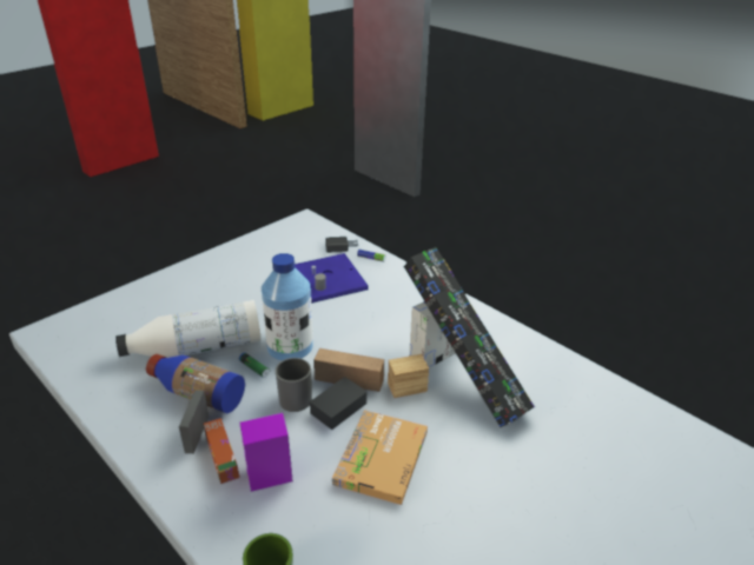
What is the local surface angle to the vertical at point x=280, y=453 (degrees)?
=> About 0°.
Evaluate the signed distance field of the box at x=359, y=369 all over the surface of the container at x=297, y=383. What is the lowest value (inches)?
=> About 0.8 in.
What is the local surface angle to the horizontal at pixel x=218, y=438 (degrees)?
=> About 0°.
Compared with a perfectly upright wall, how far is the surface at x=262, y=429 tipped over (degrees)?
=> About 90°.
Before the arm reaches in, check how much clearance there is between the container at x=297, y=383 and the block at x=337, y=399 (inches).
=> About 0.4 in.
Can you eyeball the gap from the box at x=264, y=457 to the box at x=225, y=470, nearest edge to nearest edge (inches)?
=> About 0.3 in.
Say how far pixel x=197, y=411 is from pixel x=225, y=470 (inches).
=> About 3.4 in.
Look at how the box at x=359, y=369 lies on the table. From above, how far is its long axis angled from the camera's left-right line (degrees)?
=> About 14°.
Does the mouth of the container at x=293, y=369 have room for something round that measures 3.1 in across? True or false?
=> False.
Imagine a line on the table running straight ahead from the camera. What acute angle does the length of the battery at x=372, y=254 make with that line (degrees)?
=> About 70°.
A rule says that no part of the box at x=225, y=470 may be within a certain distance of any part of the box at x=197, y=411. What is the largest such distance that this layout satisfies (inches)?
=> About 0.2 in.
